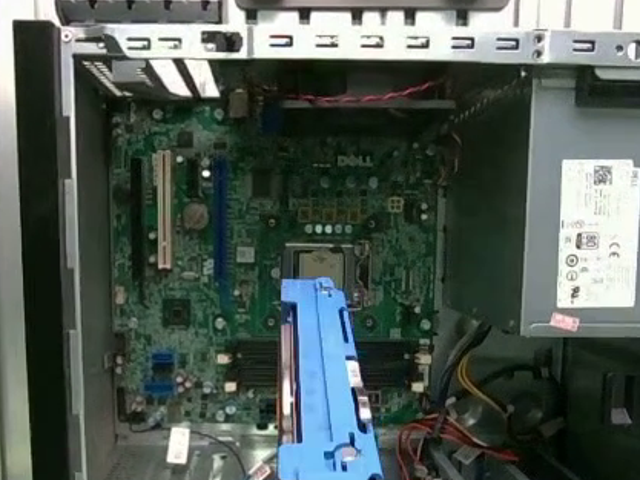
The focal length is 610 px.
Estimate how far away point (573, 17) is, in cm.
45.9
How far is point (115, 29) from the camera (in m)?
0.29
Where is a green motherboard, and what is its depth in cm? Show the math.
Position in the image: (227, 207)
Opposite edges: (276, 118), (276, 397)
Span in the image = 397 − 118 = 279 px
True span ≈ 20.7 cm
Distance from the camera = focal length × true span / span in the image = 610 × 20.7 / 279 = 45.3 cm
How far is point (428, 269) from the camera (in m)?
0.46
